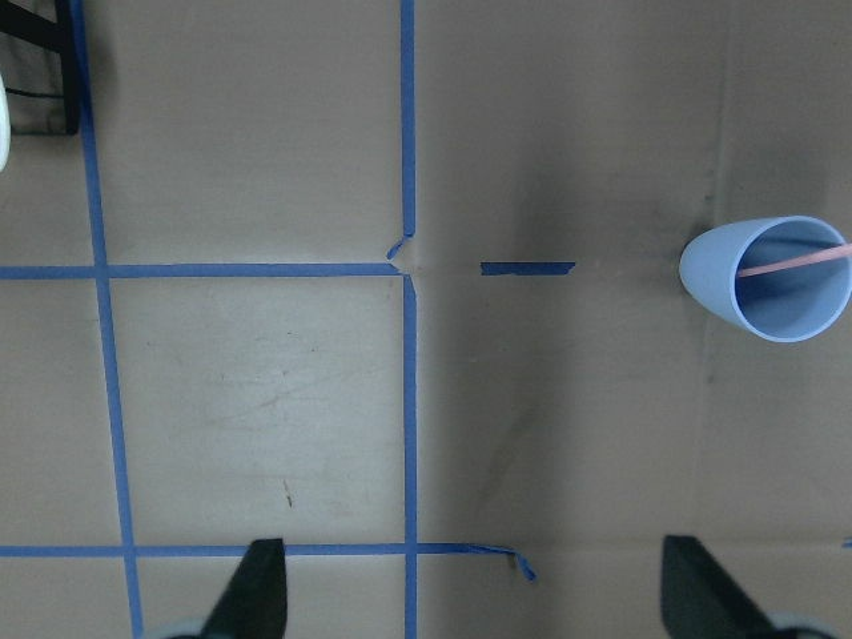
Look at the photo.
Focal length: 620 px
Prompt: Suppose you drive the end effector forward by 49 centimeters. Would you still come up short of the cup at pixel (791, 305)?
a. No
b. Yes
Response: a. No

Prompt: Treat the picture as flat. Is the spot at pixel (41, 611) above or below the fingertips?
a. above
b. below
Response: b. below

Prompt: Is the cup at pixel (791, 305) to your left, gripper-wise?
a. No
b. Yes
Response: a. No

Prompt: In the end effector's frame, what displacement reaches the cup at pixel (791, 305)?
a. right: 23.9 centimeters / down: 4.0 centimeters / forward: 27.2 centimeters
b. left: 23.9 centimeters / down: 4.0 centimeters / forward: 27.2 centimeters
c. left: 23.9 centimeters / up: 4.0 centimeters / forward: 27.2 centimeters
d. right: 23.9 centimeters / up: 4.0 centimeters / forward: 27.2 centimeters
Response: d. right: 23.9 centimeters / up: 4.0 centimeters / forward: 27.2 centimeters

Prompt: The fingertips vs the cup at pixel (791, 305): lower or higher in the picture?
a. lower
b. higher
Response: a. lower

